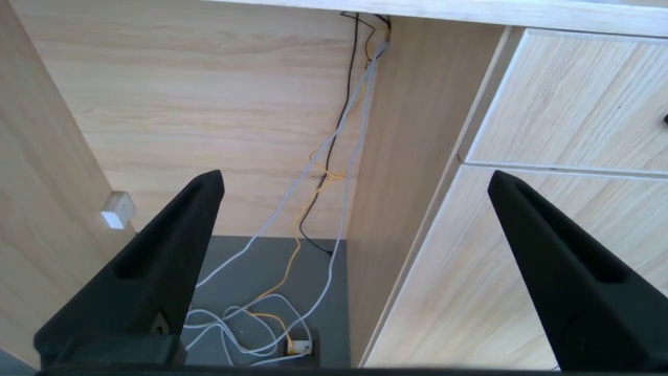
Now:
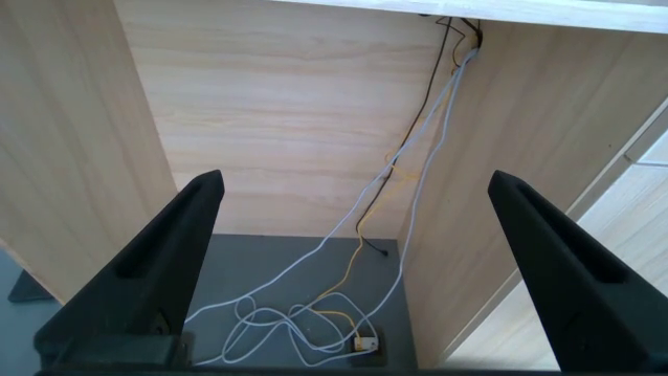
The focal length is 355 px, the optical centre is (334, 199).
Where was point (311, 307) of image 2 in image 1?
[247, 309]
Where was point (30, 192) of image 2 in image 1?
out of view
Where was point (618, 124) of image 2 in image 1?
[454, 120]
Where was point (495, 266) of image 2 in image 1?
[389, 271]
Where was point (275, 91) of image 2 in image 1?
[192, 87]
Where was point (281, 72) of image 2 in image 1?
[194, 68]
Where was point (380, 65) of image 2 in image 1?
[295, 60]
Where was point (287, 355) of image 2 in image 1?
[216, 357]
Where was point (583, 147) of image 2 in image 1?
[436, 145]
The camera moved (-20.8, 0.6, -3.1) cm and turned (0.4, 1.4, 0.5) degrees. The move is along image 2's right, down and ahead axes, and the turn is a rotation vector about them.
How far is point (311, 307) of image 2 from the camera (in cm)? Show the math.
Same point in image 1: (247, 309)
Lens distortion: small
Corrected for the turn = (247, 309) rotated by (-0.4, -1.4, -0.5) degrees = (239, 313)
Parallax in x = 239 - 311 = -72 px
Pixels from centre = 239 - 334 = -95 px
Depth = (focal length * move right - pixels from centre * move ahead) / parallax = (355 * (-20.8) - (-95) * (-3.1)) / (-72) = (-7384 - 294.5) / (-72) = -7678.5 / (-72) = 106.6 cm
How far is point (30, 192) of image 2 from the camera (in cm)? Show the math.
Same point in image 1: out of view, so can't triangulate
Estimated depth ≈ 52.4 cm
